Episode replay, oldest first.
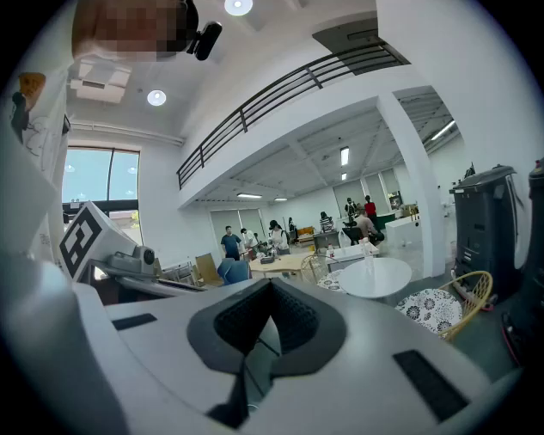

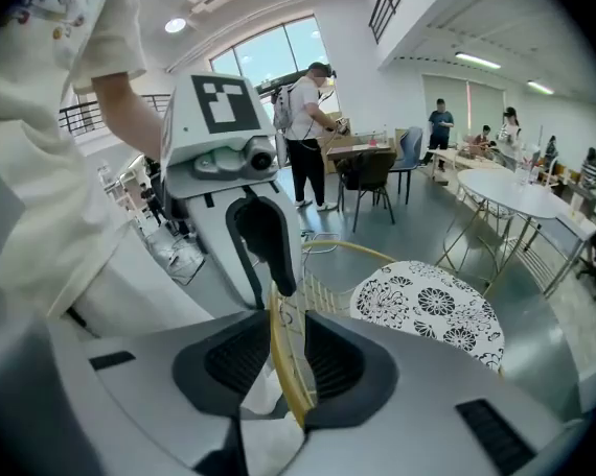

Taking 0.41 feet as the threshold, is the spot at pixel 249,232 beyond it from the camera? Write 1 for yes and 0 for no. 1
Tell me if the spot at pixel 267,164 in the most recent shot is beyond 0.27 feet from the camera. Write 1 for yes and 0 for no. 1
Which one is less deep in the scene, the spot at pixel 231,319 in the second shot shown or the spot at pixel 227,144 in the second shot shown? The spot at pixel 231,319 in the second shot shown
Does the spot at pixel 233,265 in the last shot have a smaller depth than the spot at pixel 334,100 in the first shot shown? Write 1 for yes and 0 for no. 1
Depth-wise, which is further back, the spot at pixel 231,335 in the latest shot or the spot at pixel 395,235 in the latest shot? The spot at pixel 395,235 in the latest shot
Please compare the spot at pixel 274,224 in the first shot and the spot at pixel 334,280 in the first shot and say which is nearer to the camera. The spot at pixel 334,280 in the first shot
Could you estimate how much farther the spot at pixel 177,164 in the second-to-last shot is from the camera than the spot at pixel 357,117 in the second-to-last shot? 5.6 feet
